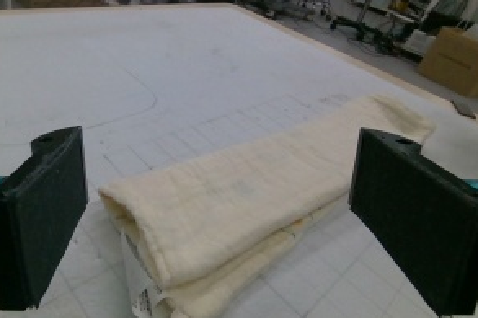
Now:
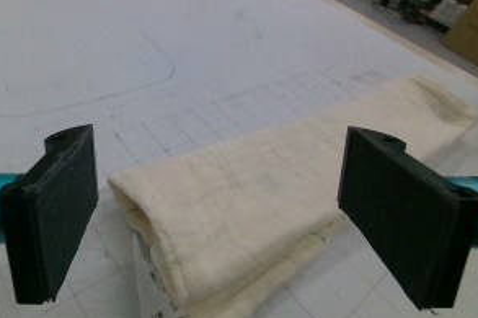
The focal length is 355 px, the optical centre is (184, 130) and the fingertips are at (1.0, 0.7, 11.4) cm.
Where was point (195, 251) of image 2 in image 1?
[176, 244]
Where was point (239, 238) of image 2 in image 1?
[215, 234]
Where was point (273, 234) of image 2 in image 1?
[245, 228]
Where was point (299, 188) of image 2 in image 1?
[269, 191]
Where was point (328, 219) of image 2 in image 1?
[296, 216]
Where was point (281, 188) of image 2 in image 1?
[253, 192]
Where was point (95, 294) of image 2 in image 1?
[90, 288]
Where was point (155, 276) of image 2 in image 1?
[142, 267]
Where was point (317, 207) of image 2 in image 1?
[285, 206]
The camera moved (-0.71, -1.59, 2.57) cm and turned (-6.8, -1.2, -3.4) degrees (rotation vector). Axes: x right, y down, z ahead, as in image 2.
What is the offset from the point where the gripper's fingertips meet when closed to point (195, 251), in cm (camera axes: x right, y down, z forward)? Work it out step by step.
In image 1: (176, 244)
Lens distortion: small
Corrected for the turn = (176, 244) rotated by (6.8, 1.2, 3.4) degrees = (178, 199)
Parallax in y = 199 - 251 = -52 px
Pixels from centre = 199 - 130 = 69 px
Depth = (focal length * move down - pixels from centre * move ahead) / parallax = (355 * (-1.59) - 69 * 2.57) / (-52) = (-564.45 - 177.33) / (-52) = -741.78 / (-52) = 14.3 cm
Right of the camera = (x - centre x) * depth / focal length = (195 - 184) * 14.3 / 355 = 0.4 cm
Down from the camera = (y - centre y) * depth / focal length = (251 - 130) * 14.3 / 355 = 4.9 cm
Offset = (right, down, depth) - fingertips = (0.4, 4.9, 14.3) - (1.0, 0.7, 11.4) = (-0.6, 4.2, 2.9) cm
If I closed now, would that point be between the fingertips? no
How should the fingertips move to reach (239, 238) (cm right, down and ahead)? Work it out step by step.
In image 1: (215, 234)
Lens distortion: small
Corrected for the turn = (215, 234) rotated by (6.8, 1.2, 3.4) degrees = (217, 192)
Parallax in y = 192 - 238 = -46 px
Pixels from centre = 192 - 130 = 62 px
Depth = (focal length * move down - pixels from centre * move ahead) / parallax = (355 * (-1.59) - 62 * 2.57) / (-46) = (-564.45 - 159.34) / (-46) = -723.79 / (-46) = 15.7 cm
Right of the camera = (x - centre x) * depth / focal length = (239 - 184) * 15.7 / 355 = 2.4 cm
Down from the camera = (y - centre y) * depth / focal length = (238 - 130) * 15.7 / 355 = 4.8 cm
Offset = (right, down, depth) - fingertips = (2.4, 4.8, 15.7) - (1.0, 0.7, 11.4) = (1.4, 4.1, 4.3) cm
If I closed now, would that point be between the fingertips? no
